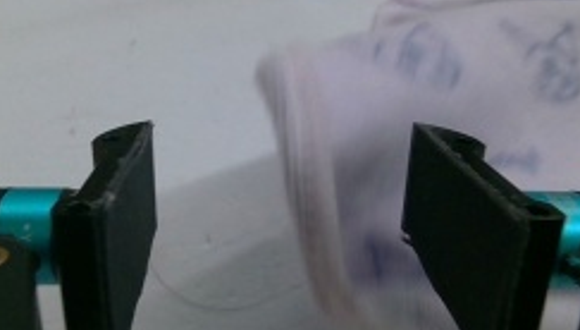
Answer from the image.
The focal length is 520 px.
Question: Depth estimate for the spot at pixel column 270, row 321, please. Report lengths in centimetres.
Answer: 16.5 cm

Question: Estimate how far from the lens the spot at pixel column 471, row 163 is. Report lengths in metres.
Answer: 0.086 m

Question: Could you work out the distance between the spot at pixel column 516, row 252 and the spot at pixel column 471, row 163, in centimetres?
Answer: 1.9 cm

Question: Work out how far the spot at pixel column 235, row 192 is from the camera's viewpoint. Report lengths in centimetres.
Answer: 19.4 cm

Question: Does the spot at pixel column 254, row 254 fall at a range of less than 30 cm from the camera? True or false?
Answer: True

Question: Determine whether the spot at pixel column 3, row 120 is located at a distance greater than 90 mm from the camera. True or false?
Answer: True

